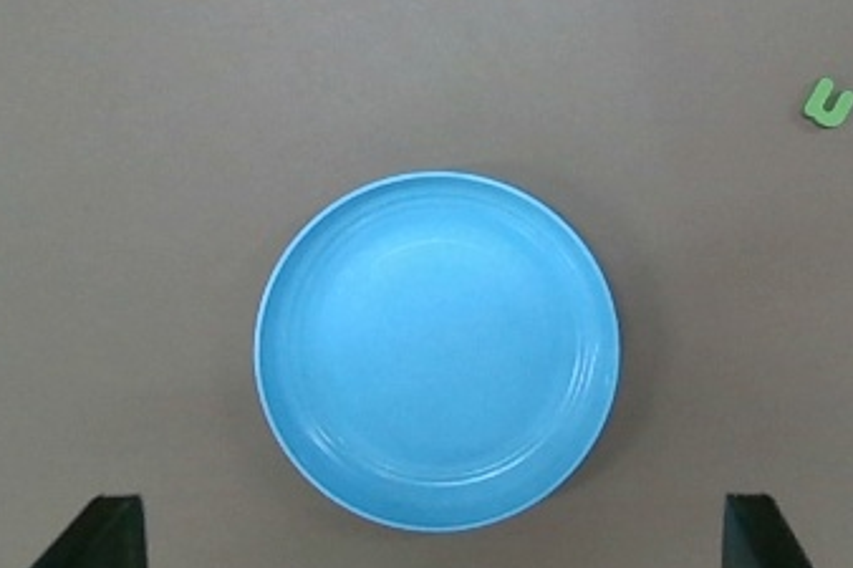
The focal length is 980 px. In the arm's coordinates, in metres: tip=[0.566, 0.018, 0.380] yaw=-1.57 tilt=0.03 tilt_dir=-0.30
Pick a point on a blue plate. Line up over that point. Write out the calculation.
Blue plate: at (437, 342)
Spot straight below the gripper: (476, 216)
Offset right in the image ≈ -0.023 m
Offset up in the image ≈ -0.071 m
Image right, in the arm's axes = (cos(yaw), sin(yaw)) = (cos(-1.57), sin(-1.57)) = (0.001, -1.000)
Image up, in the arm's axes = (-sin(yaw), cos(yaw)) = (1.000, 0.001)
Move = offset right × image right + offset up × image up = -0.023 × (0.001, -1.000) + (-0.071) × (1.000, 0.001) = (-0.071, 0.023) m
Goal = tip + move = (0.566, 0.018) + (-0.071, 0.023) = (0.495, 0.041) m
Length of the move = √((-0.071)² + 0.023²) = 0.075 m
Lined up already (within 0.02 m)? 0.075 ≥ 0.02, so no
